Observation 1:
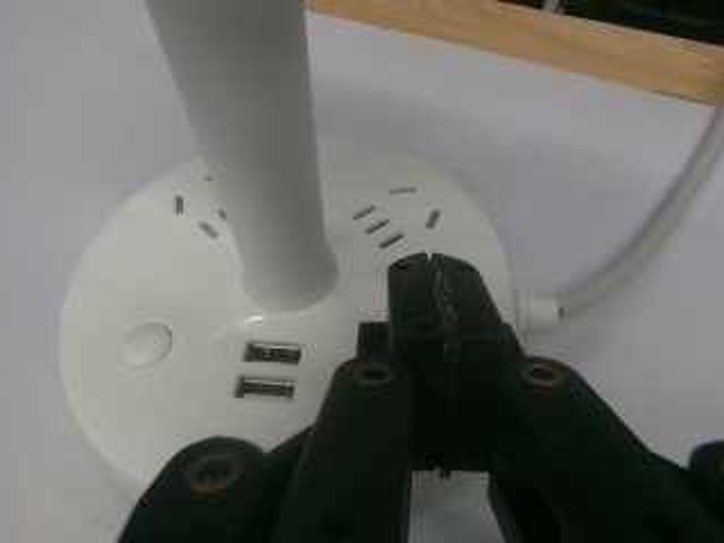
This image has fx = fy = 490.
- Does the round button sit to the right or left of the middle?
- left
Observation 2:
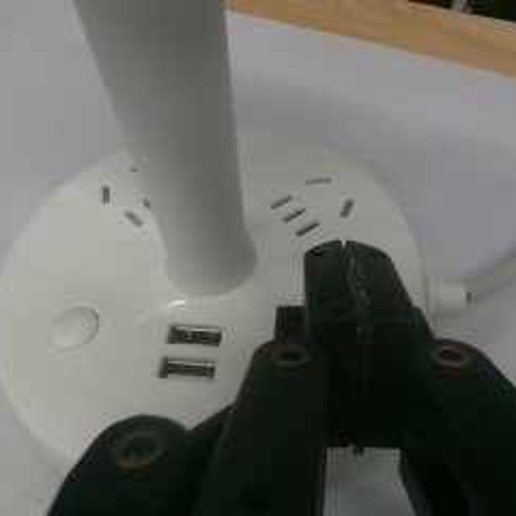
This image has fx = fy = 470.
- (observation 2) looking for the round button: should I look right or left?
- left
